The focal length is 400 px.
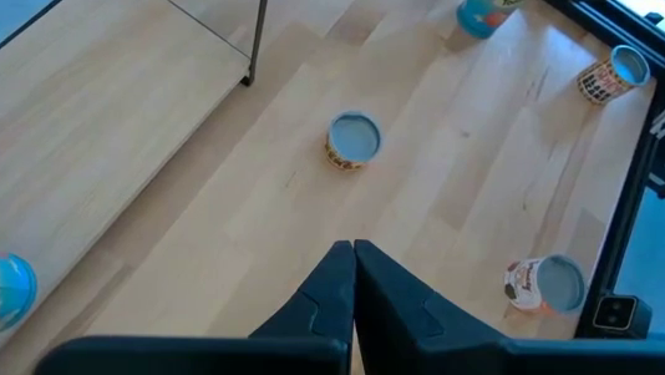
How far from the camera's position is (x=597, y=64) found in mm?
611

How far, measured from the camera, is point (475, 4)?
571 millimetres

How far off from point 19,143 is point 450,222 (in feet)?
1.548

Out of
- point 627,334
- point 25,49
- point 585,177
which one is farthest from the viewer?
point 585,177

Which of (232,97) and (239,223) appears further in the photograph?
(232,97)

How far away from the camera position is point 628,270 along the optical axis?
564 millimetres

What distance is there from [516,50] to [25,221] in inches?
26.04

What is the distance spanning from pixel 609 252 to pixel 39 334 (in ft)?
2.227

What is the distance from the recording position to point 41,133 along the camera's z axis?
0.368 metres

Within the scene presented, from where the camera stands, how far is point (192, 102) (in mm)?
418

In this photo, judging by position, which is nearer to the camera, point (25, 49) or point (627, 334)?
point (25, 49)

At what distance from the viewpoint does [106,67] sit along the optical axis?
403mm

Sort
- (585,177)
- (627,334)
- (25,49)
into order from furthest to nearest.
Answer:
(585,177), (627,334), (25,49)

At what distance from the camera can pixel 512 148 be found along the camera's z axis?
0.566 meters

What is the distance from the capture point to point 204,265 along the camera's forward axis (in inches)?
16.43

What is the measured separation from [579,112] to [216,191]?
54.2 centimetres

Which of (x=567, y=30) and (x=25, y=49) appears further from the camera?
(x=567, y=30)

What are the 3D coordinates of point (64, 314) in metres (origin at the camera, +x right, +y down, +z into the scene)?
(-0.257, 0.122, 0.369)

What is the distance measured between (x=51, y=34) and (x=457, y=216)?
50.0cm

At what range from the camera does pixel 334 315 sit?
0.065m

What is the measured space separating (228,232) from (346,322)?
1.274 ft

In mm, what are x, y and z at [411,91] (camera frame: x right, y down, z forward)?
(105, -129, 549)

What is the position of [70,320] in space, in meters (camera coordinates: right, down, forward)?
(-0.251, 0.128, 0.370)
